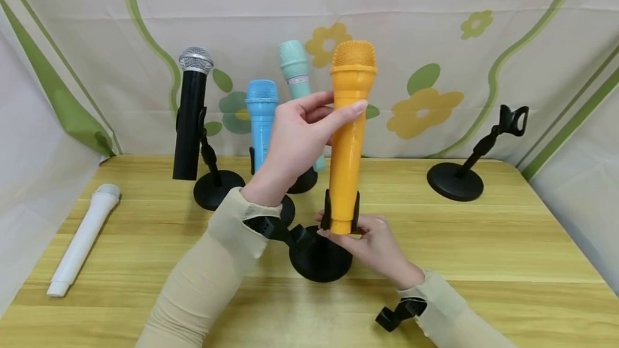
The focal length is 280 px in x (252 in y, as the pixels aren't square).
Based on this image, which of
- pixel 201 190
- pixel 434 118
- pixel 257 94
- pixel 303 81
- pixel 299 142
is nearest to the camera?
pixel 299 142

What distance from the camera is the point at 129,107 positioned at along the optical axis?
0.57 meters

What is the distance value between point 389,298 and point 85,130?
2.249ft

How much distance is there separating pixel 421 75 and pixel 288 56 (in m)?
0.27

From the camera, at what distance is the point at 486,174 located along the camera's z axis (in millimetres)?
712

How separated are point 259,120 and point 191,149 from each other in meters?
0.12

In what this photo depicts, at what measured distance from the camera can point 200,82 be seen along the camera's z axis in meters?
0.42

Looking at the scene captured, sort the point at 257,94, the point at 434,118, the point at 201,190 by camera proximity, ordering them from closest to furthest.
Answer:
the point at 257,94 → the point at 201,190 → the point at 434,118

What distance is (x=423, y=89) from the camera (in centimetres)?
57.3

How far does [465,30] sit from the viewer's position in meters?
0.48

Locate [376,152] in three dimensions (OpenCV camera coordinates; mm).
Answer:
(161, -58, 710)

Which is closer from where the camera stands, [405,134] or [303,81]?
[303,81]

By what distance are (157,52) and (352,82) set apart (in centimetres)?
38.3

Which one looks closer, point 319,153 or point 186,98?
point 319,153

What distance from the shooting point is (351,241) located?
425 mm

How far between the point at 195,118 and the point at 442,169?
56.5 cm

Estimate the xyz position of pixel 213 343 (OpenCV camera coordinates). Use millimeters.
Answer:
(-145, 282, 419)

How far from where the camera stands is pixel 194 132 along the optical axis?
0.41m

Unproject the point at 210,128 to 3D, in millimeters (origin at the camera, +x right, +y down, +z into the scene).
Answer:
(-220, -112, 604)

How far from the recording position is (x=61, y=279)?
0.43 metres

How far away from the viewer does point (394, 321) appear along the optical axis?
1.348ft

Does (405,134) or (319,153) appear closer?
(319,153)

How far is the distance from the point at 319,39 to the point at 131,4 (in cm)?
30.5
